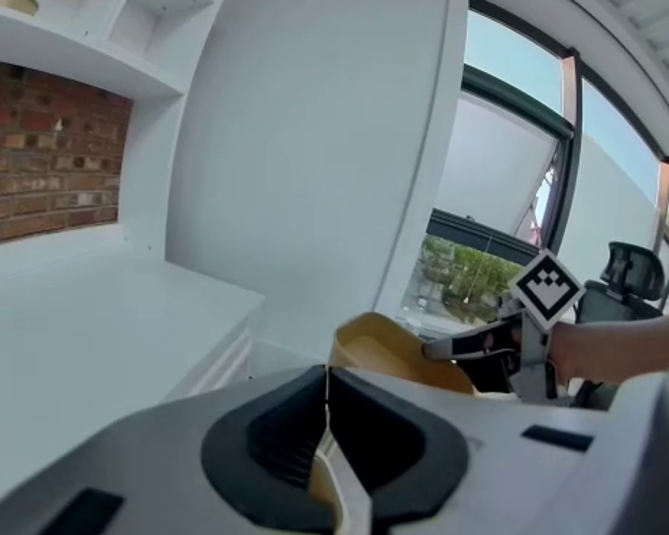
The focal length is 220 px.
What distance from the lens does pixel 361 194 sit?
0.817 metres

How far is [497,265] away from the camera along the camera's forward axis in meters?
1.188

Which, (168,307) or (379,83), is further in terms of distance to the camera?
(379,83)

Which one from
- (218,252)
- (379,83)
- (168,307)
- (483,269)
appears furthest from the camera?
(483,269)

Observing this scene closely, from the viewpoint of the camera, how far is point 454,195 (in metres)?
1.155

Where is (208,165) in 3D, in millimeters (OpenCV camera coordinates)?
(-550, -446, 820)

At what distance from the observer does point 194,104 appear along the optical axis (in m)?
0.750

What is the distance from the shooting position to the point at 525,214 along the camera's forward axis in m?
1.161

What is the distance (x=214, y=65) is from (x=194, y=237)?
827 mm

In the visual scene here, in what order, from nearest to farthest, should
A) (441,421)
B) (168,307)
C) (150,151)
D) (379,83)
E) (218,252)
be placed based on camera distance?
(441,421)
(168,307)
(150,151)
(379,83)
(218,252)

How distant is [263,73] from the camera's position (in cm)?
71.0

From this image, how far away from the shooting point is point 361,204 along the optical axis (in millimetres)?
825

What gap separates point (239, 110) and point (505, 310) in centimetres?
107.9

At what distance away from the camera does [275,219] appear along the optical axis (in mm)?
859

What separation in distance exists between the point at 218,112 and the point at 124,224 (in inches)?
24.08

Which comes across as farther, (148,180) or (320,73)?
(320,73)

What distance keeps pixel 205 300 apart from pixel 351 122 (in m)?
0.798

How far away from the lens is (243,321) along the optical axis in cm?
47.8

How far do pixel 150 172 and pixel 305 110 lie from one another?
60.9cm

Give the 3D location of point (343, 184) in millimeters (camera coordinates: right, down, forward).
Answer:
(35, -322, 812)

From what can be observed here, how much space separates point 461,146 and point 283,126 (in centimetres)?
101.0

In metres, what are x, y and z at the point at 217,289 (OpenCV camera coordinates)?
(-0.316, 0.063, 0.547)

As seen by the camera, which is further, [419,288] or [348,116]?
[419,288]
